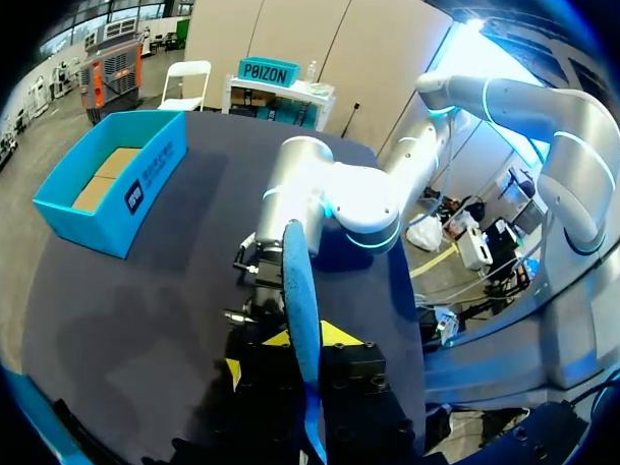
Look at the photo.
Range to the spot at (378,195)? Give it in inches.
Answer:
It's roughly 10.9 inches from the lens.
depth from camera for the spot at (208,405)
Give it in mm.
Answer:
About 224 millimetres.
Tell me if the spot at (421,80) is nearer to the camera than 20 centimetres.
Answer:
Nope
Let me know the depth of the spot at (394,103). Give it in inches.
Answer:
Maybe 61.3 inches.
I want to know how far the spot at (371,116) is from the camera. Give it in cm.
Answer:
It's 171.0 centimetres away.
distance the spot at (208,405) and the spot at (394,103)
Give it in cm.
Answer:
Roughly 214.8 centimetres.
